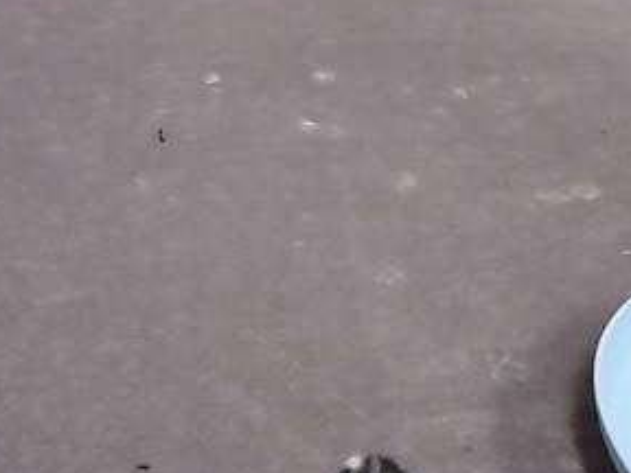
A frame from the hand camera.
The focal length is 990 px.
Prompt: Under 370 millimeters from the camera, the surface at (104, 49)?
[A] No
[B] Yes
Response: [A]

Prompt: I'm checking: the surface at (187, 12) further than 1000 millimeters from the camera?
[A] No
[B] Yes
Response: [A]

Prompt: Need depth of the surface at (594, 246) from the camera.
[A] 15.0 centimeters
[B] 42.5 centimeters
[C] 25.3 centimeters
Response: [B]

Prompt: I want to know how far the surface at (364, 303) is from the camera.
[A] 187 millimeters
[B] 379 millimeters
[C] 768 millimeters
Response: [B]

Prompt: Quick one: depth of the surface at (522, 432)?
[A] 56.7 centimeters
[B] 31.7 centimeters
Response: [B]

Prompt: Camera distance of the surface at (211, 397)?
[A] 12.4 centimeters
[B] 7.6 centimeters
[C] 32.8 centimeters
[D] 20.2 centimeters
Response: [C]

